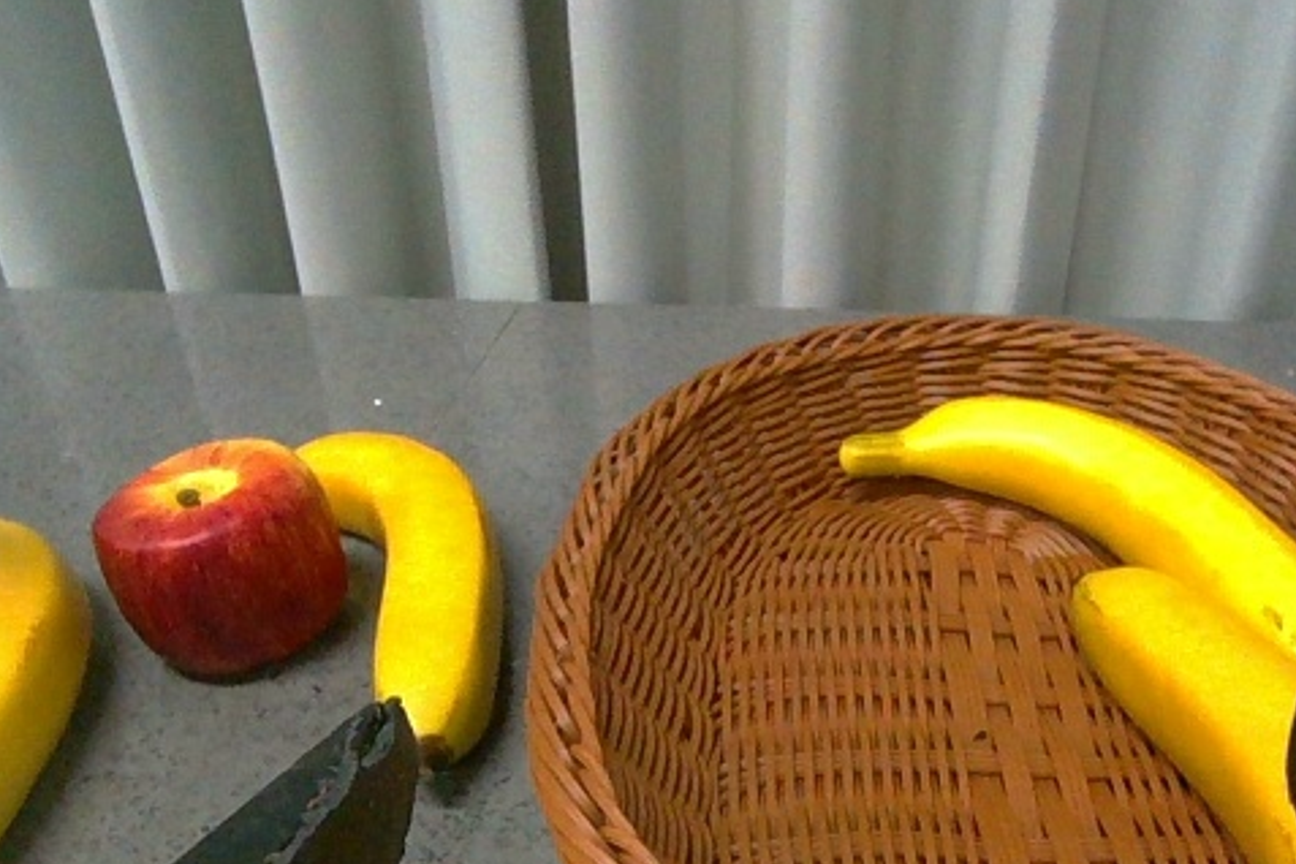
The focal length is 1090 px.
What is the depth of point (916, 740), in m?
0.30
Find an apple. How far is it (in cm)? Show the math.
Location: (221, 547)
Edge pixels: (174, 455), (276, 659)
Apparent size = sqrt((276 - 174)^2 + (659 - 455)^2) = 228 px
Physical size: about 7.2 cm
Depth = focal length * physical size / apparent size = 1090 * 7.2 / 228 = 34.4 cm
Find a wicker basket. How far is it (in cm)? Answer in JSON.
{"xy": [854, 808], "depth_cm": 28.4}
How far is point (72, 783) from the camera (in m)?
0.30
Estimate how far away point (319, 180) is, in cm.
61.4
